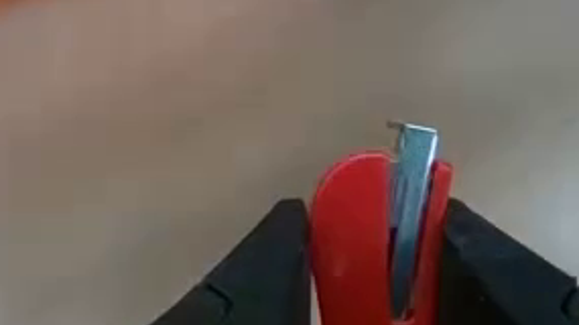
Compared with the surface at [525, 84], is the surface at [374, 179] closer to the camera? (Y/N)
Y
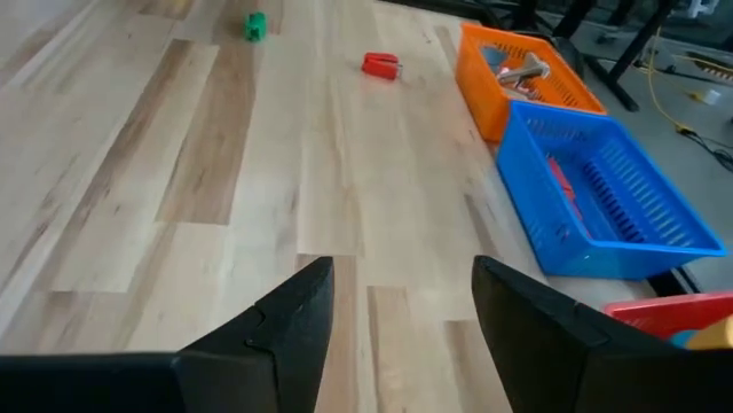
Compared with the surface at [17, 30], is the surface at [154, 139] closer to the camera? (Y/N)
Y
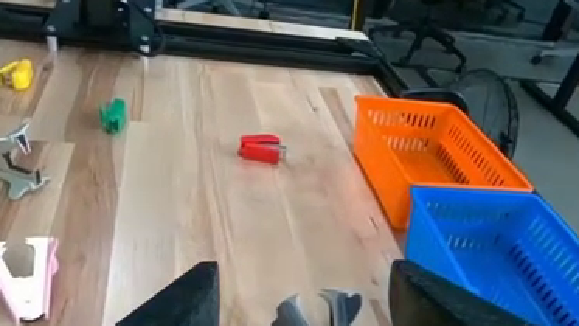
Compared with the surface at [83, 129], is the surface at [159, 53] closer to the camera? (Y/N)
N
